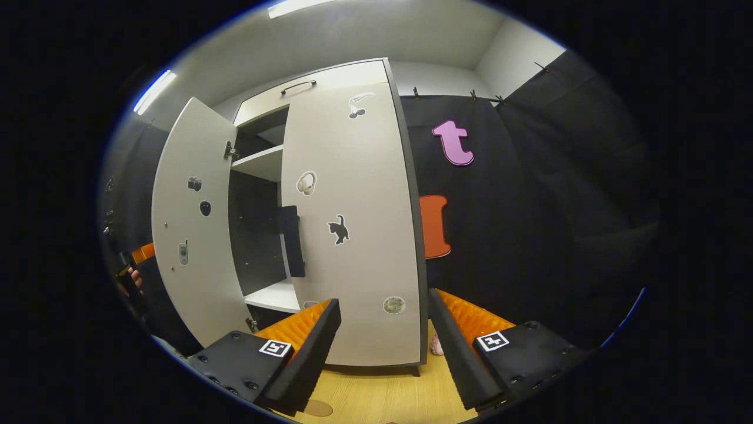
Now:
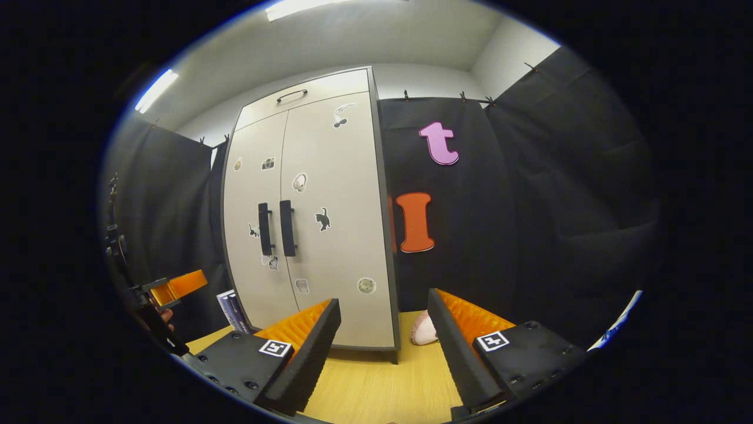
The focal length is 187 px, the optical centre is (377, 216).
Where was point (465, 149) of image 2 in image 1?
[479, 149]
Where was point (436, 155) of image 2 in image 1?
[451, 155]
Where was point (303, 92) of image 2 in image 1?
[312, 83]
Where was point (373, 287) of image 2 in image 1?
[402, 305]
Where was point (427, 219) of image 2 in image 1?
[443, 223]
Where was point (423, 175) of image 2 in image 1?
[438, 176]
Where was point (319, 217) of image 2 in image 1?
[333, 226]
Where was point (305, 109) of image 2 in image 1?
[313, 101]
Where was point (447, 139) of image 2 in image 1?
[461, 138]
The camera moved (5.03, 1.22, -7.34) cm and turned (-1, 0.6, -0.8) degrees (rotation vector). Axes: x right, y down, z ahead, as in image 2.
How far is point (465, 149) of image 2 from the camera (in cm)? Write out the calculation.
Match in image 1: (479, 149)
Lens distortion: too large to triangulate
Depth ≈ 88.0 cm
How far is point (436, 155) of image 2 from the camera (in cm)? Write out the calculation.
Match in image 1: (451, 155)
Lens distortion: too large to triangulate
Depth ≈ 89.3 cm
